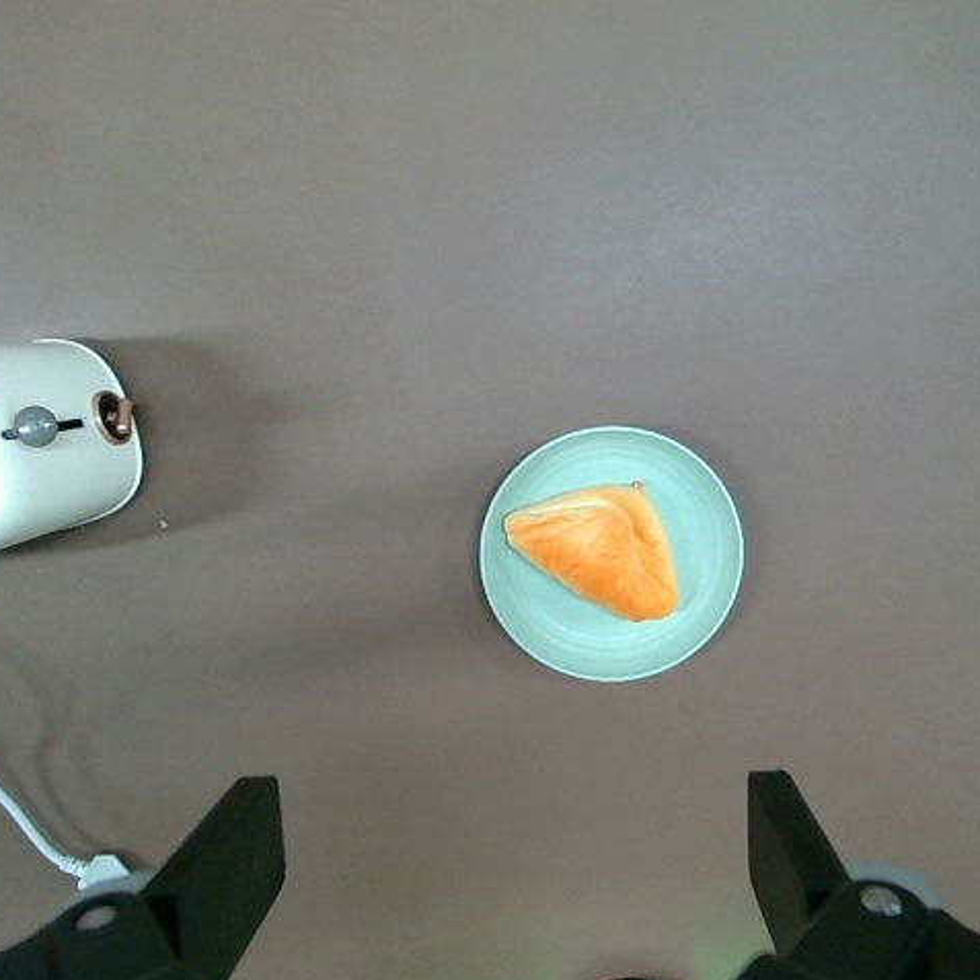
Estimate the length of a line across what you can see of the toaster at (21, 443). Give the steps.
True size ≈ 12.9 cm
Opposite edges: (17, 345), (26, 542)
Size in the image = √((26 - 17)² + (542 - 345)²) = 197 px
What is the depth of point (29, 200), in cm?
57.7
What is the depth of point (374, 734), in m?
0.649
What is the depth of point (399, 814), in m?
0.661
